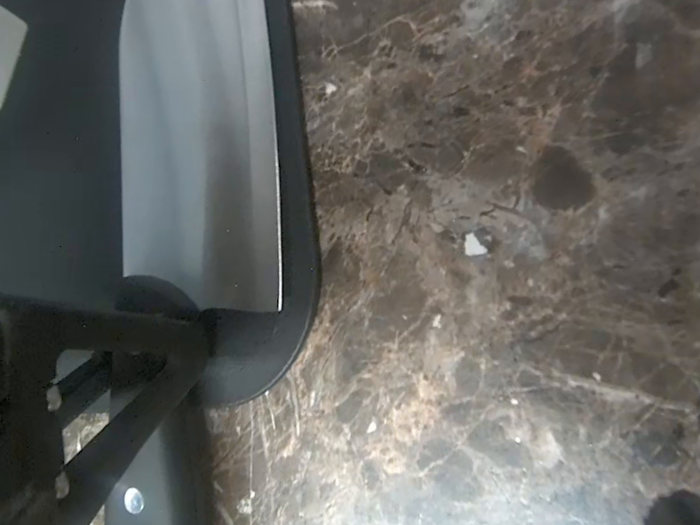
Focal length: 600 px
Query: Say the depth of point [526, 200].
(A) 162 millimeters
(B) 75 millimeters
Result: A
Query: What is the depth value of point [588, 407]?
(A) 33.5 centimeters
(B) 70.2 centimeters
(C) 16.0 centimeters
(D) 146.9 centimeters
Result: C
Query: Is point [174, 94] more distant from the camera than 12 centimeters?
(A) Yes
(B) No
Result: A
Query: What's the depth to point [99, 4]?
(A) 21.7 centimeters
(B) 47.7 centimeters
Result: A
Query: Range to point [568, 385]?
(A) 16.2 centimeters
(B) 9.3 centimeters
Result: A
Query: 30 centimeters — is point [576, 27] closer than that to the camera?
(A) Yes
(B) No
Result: A
